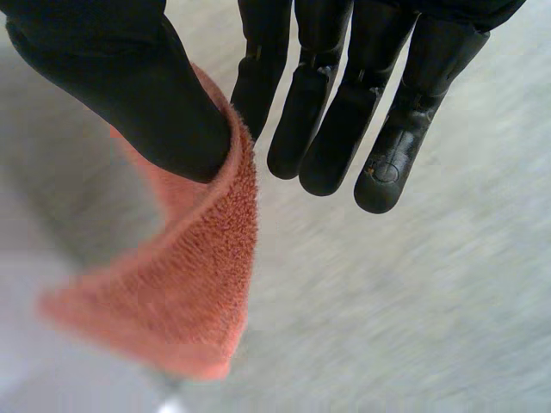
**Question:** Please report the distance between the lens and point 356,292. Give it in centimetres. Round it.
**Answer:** Its depth is about 57 cm.

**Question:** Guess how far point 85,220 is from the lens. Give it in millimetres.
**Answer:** Roughly 595 mm.

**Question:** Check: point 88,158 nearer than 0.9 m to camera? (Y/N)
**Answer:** Y

